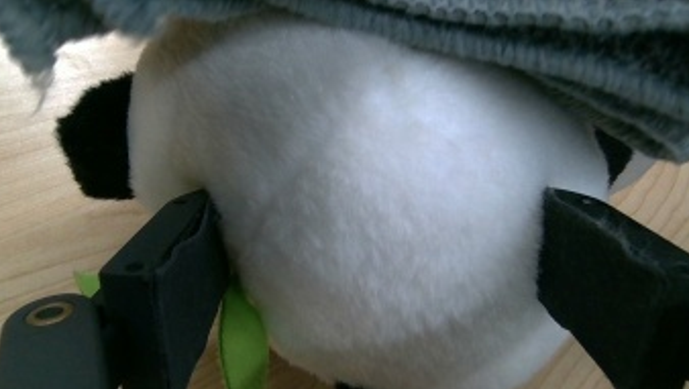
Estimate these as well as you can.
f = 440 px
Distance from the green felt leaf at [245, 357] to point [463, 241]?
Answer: 47 millimeters
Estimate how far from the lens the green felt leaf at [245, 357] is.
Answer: 82 millimeters
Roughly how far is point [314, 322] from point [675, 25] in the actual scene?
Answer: 81 millimeters
